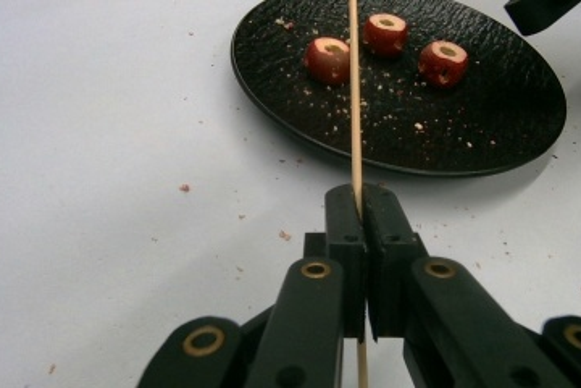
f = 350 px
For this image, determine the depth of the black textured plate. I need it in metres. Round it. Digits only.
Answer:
0.20
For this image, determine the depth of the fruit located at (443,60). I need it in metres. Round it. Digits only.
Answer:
0.21
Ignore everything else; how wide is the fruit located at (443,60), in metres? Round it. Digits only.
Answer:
0.03
